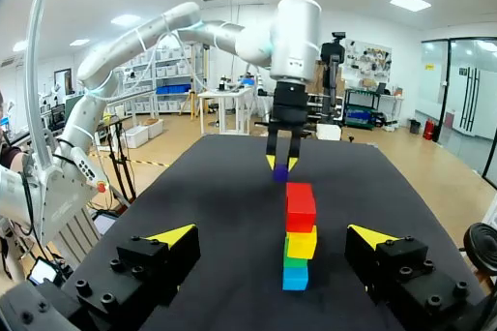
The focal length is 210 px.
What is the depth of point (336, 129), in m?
2.650
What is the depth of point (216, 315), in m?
0.182
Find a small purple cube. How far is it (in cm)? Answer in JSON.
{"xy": [280, 172], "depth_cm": 46.3}
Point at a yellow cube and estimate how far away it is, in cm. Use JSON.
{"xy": [303, 243], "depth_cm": 20.8}
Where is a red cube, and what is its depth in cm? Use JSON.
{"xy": [300, 197], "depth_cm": 23.2}
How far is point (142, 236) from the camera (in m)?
0.277
